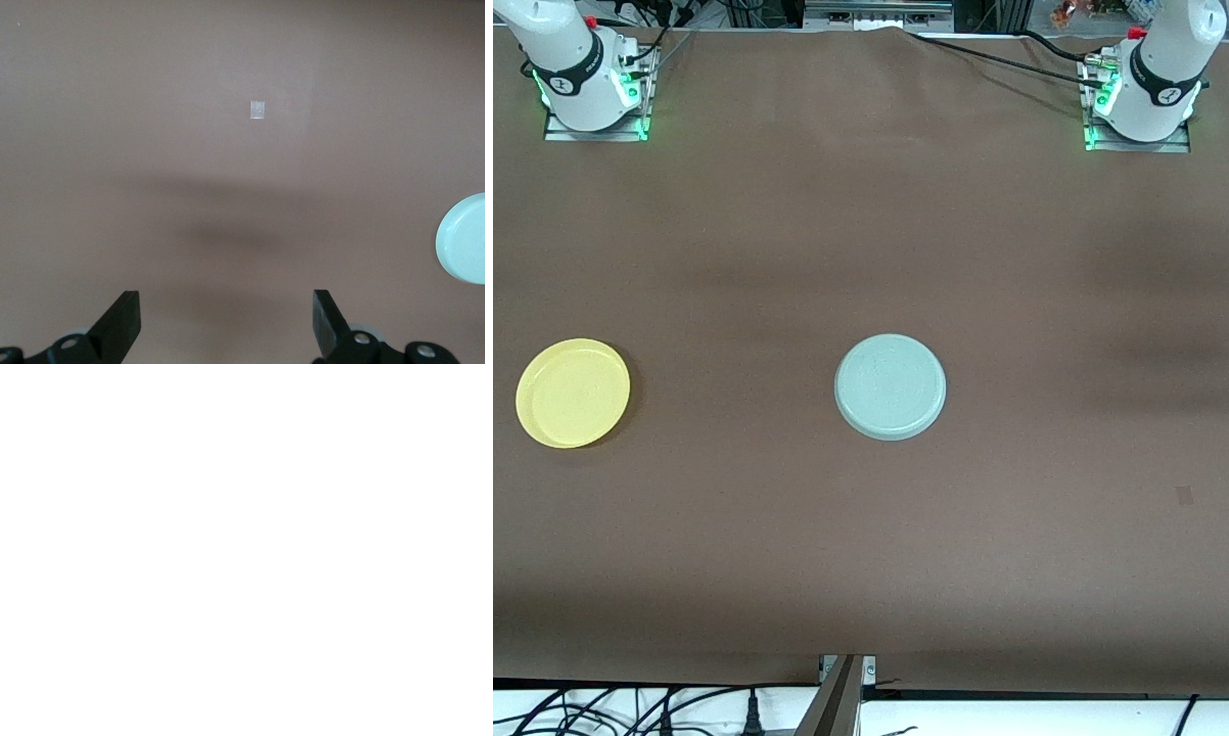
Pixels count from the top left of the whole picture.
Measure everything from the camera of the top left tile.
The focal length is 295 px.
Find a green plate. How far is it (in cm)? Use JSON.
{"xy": [466, 239], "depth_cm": 53.0}
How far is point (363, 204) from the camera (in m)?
0.540
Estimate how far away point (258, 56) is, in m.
0.497
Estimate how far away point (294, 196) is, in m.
0.539
